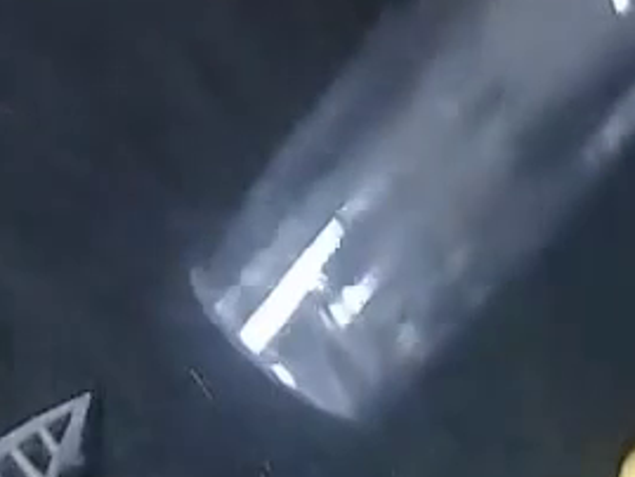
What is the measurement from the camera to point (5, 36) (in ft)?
0.715

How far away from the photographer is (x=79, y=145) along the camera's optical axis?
219mm

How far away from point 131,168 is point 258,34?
37 millimetres

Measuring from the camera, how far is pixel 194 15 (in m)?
0.212

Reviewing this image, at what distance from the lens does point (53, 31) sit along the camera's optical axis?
0.216 meters

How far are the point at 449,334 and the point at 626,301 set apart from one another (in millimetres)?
33

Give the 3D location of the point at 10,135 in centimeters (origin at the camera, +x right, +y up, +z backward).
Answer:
(-6.4, 2.2, -22.0)

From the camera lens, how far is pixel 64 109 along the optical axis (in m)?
0.218

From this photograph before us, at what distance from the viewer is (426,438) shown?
21.8 cm

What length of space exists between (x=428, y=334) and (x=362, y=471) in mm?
32

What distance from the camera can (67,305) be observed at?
8.80 inches

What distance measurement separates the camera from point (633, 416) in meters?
0.213

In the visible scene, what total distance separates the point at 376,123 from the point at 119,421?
8.3 centimetres

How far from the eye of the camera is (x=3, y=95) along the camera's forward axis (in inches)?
8.64

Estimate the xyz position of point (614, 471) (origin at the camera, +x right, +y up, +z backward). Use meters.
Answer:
(0.058, -0.045, -0.215)

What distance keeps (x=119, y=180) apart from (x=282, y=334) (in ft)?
0.151

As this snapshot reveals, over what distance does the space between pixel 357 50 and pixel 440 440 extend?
79 mm

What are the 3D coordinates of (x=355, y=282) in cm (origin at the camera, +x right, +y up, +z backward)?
(0.7, -0.9, -21.2)
